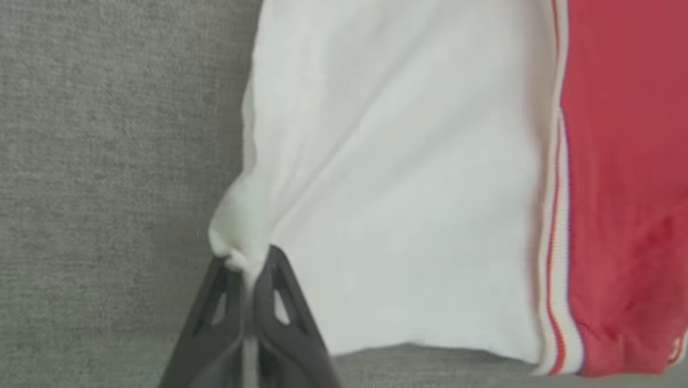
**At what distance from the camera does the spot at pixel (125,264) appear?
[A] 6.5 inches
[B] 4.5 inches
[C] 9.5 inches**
B

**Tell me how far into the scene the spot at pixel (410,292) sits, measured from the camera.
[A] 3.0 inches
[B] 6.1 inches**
B

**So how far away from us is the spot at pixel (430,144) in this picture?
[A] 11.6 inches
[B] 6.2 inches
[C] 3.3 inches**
B

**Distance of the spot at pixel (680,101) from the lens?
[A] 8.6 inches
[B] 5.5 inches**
A

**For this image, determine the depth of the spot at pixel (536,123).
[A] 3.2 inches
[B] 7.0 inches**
B

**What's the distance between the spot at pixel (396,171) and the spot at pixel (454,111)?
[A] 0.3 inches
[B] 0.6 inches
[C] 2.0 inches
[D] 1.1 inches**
D

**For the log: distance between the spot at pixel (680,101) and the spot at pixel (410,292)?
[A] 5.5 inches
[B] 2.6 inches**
A

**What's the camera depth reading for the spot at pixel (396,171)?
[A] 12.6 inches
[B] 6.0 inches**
B

